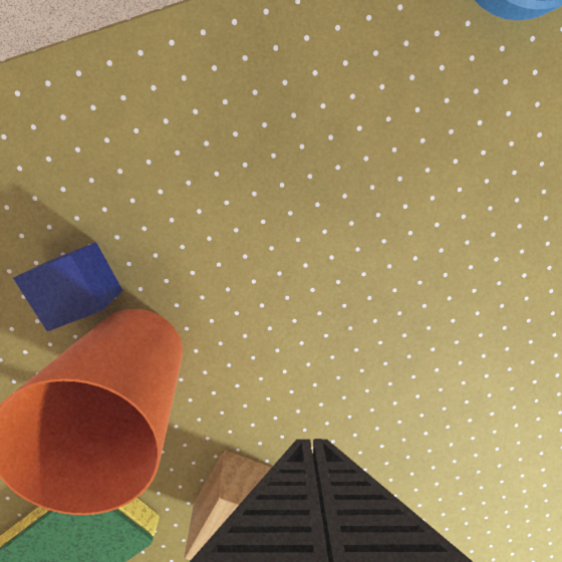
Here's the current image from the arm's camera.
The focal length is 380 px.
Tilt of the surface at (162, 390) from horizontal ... 86°
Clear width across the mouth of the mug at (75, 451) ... 7.6 cm
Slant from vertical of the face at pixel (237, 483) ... 0°
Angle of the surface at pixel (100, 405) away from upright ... 4°
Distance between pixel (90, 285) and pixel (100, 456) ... 10.0 cm
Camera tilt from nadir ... 18°
